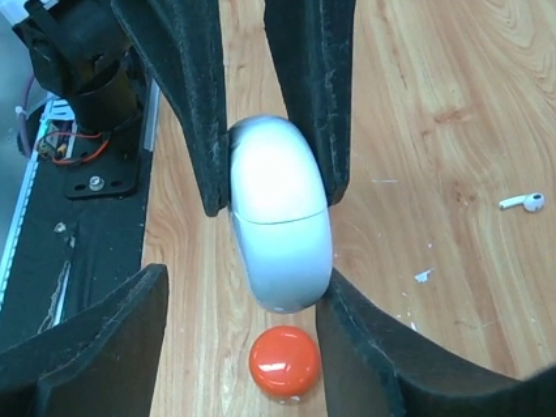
I need the width of the white charging case.
-> 2.1 centimeters
Depth estimate for the orange-red round puck, please.
a) 24.4 centimeters b) 34.5 centimeters c) 17.2 centimeters
-> b
how long is the white charging case
a) 4.5 centimeters b) 2.5 centimeters c) 8.3 centimeters
-> a
Say the depth of the white earbud.
a) 39.9 centimeters b) 60.0 centimeters
-> a
Distance from the orange-red round puck located at (285, 361) to the white earbud located at (534, 201)?
a) 10.9 centimeters b) 2.3 centimeters c) 23.4 centimeters d) 5.0 centimeters
-> c
